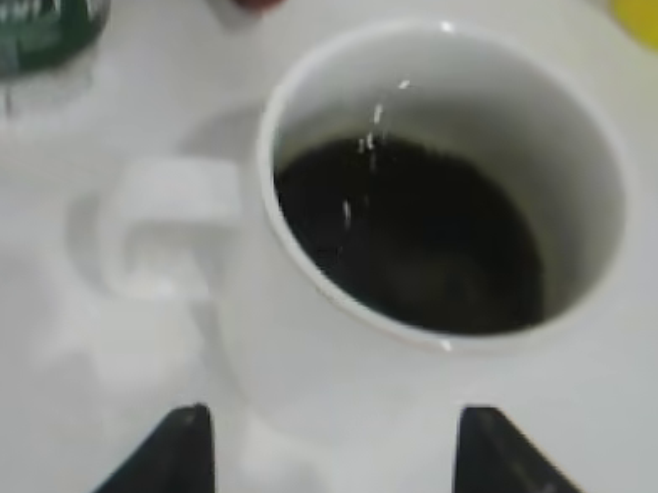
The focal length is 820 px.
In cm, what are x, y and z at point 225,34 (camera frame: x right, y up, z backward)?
(-3.6, 7.3, -28.5)

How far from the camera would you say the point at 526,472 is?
0.317ft

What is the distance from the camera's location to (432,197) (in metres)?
0.222

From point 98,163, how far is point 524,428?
14.9 cm

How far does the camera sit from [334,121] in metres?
0.205

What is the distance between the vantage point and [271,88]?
0.277 m

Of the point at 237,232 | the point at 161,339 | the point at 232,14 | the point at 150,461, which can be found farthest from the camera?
the point at 232,14

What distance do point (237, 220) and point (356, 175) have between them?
0.184 feet

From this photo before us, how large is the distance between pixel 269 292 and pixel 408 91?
0.067 metres

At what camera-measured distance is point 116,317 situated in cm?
23.2

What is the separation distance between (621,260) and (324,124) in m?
0.076

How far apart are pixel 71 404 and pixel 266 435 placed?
52mm

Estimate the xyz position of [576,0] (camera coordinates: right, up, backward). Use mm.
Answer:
(95, 94, -320)

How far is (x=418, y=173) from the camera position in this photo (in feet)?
0.734

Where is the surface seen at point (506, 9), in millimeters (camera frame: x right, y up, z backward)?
(66, 89, -312)

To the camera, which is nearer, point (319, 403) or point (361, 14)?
point (319, 403)

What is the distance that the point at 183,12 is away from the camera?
286 mm

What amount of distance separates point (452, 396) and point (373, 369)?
7.9 centimetres

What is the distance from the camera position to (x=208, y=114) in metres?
0.268

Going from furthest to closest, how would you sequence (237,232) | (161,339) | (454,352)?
(161,339), (237,232), (454,352)

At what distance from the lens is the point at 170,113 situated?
266mm

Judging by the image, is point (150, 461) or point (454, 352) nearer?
point (150, 461)

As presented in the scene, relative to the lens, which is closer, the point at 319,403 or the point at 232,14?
the point at 319,403
